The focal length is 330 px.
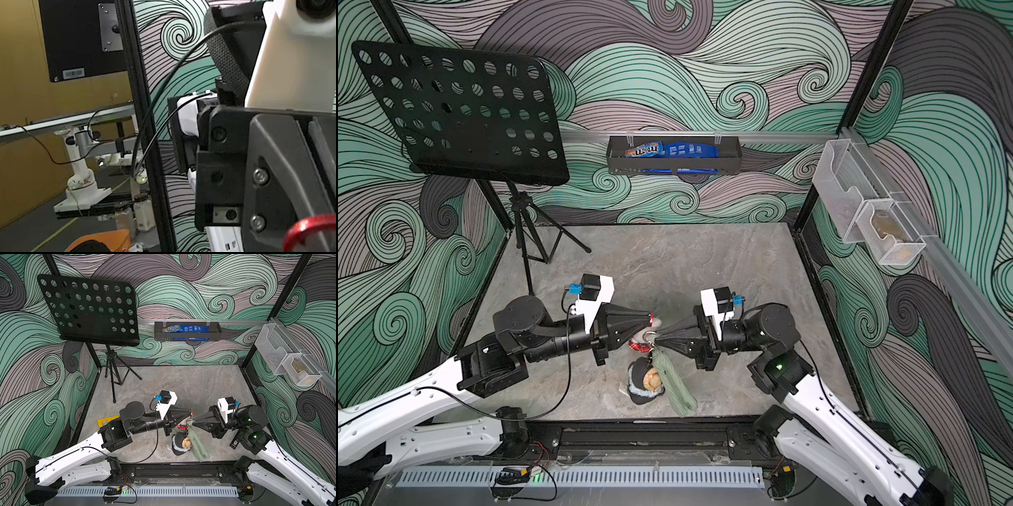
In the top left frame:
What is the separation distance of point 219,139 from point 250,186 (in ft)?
0.10

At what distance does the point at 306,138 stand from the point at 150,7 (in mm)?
704

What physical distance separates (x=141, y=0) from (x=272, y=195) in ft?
2.37

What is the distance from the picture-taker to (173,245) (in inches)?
33.36

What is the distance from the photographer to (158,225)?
0.85 m

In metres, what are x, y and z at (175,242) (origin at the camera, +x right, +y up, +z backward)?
(0.029, -0.269, -0.860)

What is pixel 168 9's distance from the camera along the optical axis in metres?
0.77

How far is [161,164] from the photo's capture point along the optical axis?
0.83 m

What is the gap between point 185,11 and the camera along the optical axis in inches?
29.57

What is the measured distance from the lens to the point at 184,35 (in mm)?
763

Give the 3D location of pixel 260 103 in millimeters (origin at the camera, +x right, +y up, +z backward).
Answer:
(46, 10, -156)

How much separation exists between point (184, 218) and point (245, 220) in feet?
2.37

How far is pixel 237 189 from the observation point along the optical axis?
6.14 inches

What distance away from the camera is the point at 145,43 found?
802 mm

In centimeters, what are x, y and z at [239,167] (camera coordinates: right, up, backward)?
(3.5, -1.8, -15.7)

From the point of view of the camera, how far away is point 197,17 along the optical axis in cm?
74.3
